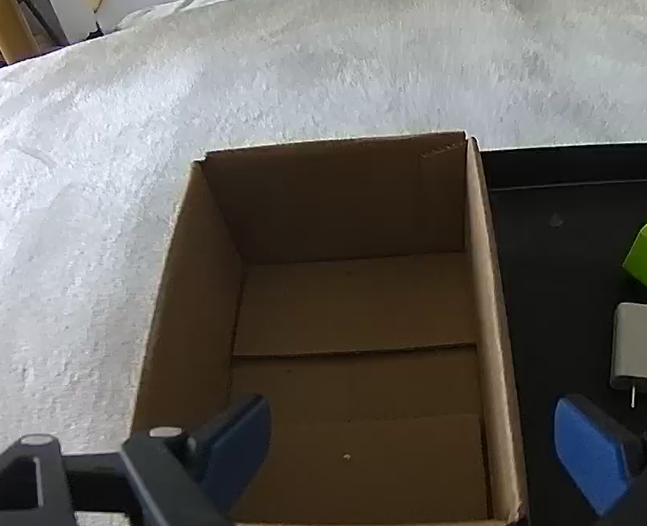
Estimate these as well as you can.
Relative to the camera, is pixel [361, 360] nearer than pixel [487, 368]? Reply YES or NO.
NO
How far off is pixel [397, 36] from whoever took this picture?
58.8 cm
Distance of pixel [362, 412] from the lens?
31.1 cm
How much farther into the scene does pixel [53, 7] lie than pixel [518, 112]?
115.4 cm
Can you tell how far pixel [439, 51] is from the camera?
55.4 cm
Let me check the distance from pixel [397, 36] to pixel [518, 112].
18.8 cm
